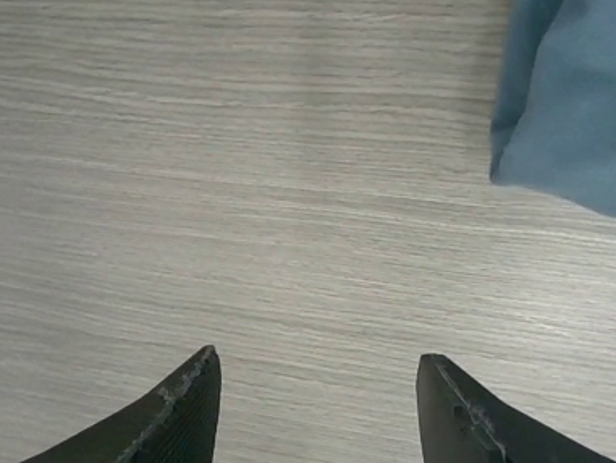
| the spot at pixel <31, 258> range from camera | 0.37 m |
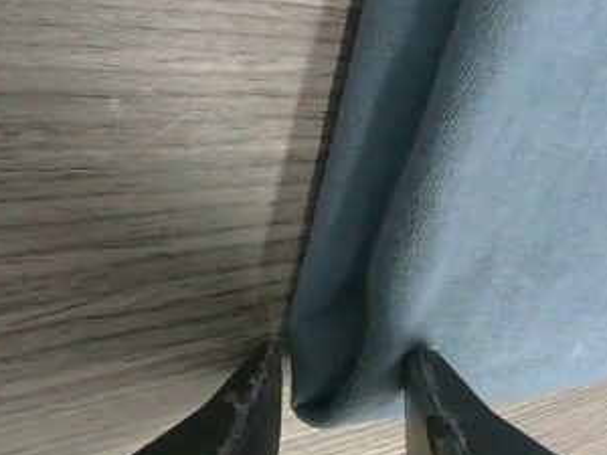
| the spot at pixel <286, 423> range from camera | 0.16 m |
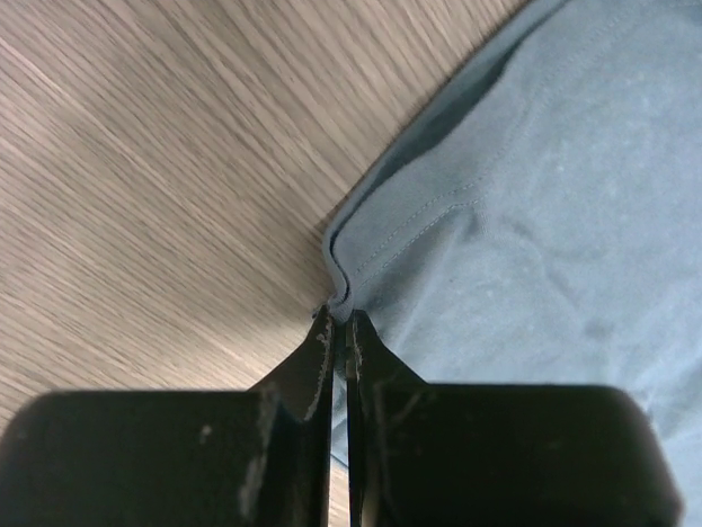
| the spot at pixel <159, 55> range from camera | 0.11 m |
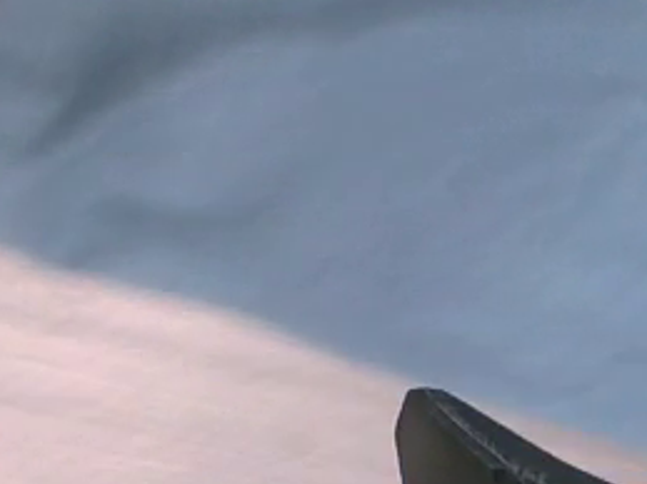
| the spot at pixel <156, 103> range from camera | 0.29 m |
